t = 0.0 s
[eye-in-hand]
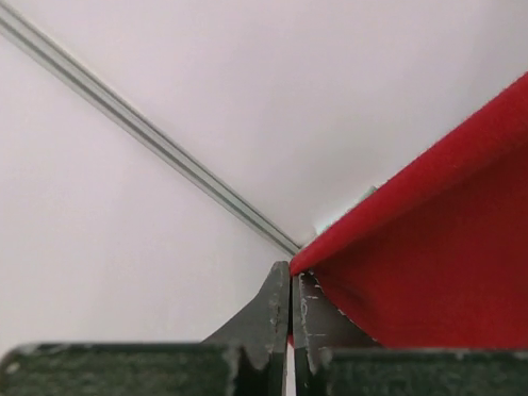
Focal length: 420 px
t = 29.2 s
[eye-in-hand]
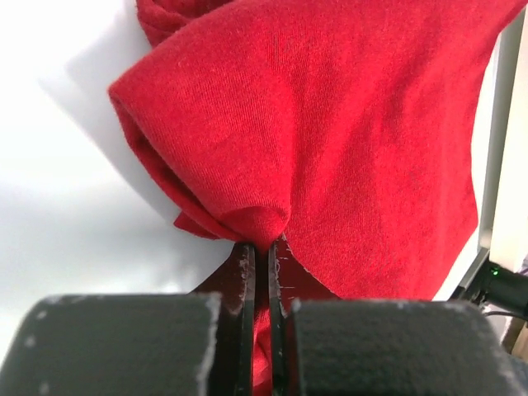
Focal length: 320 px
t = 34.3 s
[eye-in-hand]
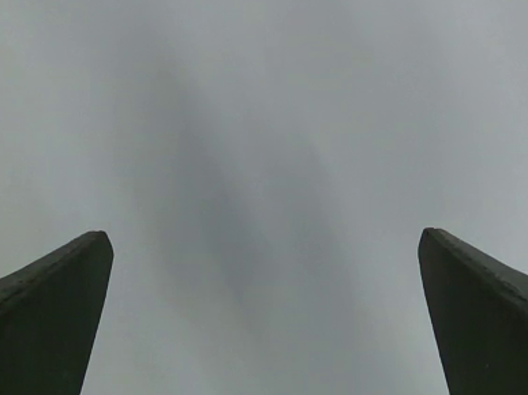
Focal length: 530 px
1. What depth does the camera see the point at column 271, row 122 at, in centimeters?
From the viewpoint of this photo, the point at column 271, row 122 is 24.0 cm away.
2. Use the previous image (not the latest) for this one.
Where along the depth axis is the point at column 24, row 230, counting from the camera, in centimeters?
Measured from the camera, the point at column 24, row 230 is 9.8 cm away.
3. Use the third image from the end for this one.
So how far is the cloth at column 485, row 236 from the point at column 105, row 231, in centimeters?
The 3D distance between the cloth at column 485, row 236 and the point at column 105, row 231 comes to 50.3 cm.
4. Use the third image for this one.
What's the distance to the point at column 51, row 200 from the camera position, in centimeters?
The range from the camera to the point at column 51, row 200 is 27.9 cm.
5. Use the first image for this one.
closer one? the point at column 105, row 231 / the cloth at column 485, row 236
Between the point at column 105, row 231 and the cloth at column 485, row 236, the one that comes first in depth is the cloth at column 485, row 236.
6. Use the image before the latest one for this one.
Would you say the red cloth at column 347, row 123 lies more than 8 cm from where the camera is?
yes
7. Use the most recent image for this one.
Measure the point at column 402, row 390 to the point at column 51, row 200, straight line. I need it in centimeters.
The direct distance between the point at column 402, row 390 and the point at column 51, row 200 works out to 19.7 cm.
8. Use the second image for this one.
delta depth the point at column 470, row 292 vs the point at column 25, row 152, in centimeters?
The depth of the point at column 470, row 292 minus the depth of the point at column 25, row 152 comes out to 41.0 cm.
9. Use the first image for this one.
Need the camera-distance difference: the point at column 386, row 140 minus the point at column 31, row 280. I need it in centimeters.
The offset in depth of the point at column 386, row 140 relative to the point at column 31, row 280 is 40.0 cm.
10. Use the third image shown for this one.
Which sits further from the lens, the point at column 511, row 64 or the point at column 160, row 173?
Depth comparison of the point at column 160, row 173 and the point at column 511, row 64: the farther is the point at column 160, row 173.
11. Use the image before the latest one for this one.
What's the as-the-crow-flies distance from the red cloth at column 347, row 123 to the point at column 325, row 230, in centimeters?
Straight-line distance, the red cloth at column 347, row 123 to the point at column 325, row 230: 5.6 cm.
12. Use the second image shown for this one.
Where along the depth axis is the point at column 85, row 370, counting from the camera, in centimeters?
The point at column 85, row 370 has a depth from the camera of 3.0 cm.
